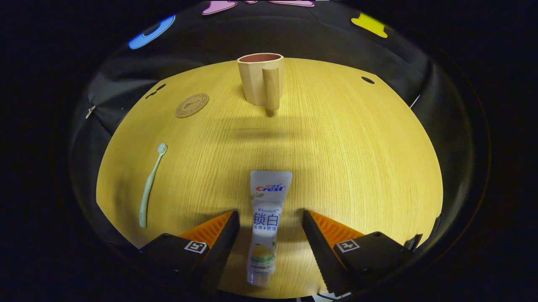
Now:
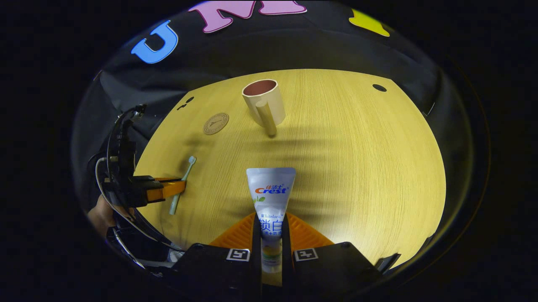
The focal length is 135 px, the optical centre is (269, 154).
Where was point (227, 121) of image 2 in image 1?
[207, 101]
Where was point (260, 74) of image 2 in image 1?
hidden
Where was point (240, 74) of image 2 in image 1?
[222, 61]
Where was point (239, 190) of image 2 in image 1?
[233, 186]
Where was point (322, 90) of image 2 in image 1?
[315, 76]
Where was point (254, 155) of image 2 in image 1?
[249, 137]
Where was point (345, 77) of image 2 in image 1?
[334, 68]
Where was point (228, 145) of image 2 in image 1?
[210, 127]
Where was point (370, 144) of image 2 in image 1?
[375, 127]
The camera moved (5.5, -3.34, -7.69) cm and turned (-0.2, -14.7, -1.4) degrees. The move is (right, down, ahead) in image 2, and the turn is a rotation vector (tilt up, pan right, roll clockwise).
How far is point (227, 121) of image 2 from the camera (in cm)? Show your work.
Match in image 1: (207, 101)
Lens distortion: too large to triangulate
Depth ≈ 37.1 cm
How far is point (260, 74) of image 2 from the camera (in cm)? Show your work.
Match in image 1: hidden, so can't triangulate
Depth ≈ 50.3 cm
